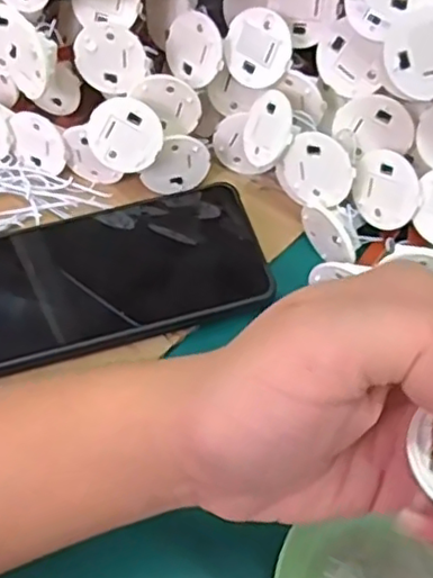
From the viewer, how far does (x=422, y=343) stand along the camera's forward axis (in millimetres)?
168

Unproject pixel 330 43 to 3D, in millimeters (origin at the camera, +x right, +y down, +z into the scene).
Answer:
(57, -124, 348)

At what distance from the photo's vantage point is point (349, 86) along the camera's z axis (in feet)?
1.157

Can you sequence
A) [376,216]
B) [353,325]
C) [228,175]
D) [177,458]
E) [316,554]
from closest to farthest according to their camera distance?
[353,325], [177,458], [316,554], [376,216], [228,175]

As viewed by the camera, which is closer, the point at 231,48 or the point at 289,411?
the point at 289,411

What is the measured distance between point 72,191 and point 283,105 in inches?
5.05

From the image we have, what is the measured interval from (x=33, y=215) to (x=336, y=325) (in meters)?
0.247

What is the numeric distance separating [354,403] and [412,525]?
44mm

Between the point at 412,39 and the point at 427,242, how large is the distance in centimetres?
9.7

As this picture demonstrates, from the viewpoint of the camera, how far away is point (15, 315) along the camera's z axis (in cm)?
33.7

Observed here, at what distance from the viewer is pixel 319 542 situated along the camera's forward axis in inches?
11.45

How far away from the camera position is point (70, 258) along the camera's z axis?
1.111 meters

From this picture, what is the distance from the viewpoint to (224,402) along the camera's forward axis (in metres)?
0.182

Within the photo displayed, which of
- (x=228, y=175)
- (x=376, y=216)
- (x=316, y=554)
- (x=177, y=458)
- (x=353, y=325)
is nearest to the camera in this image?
(x=353, y=325)

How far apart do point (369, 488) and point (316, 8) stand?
9.39 inches

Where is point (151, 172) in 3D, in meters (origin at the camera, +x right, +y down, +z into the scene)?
(-0.036, -0.064, 0.381)

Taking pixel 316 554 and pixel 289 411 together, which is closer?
pixel 289 411

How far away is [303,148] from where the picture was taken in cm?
34.8

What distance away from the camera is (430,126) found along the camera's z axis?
0.324m

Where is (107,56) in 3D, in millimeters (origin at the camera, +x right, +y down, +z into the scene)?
(-57, -121, 357)

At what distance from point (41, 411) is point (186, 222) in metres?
0.301

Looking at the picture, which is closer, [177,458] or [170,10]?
[177,458]

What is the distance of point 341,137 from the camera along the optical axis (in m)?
0.350
